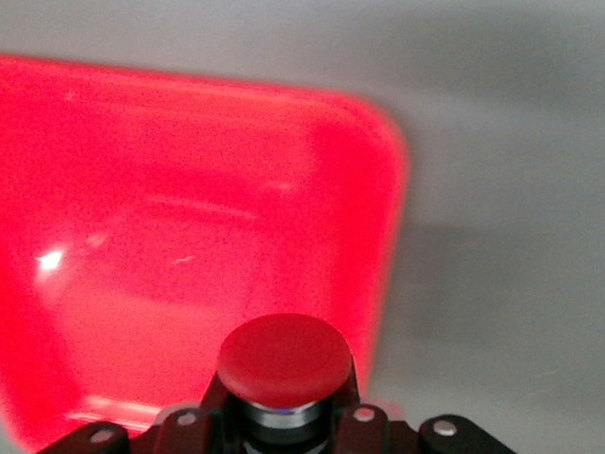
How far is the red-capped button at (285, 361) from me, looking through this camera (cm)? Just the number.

13.2

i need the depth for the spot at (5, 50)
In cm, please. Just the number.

24.1

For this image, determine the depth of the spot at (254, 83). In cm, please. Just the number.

22.9

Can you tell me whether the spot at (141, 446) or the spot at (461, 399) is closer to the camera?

spot at (141, 446)

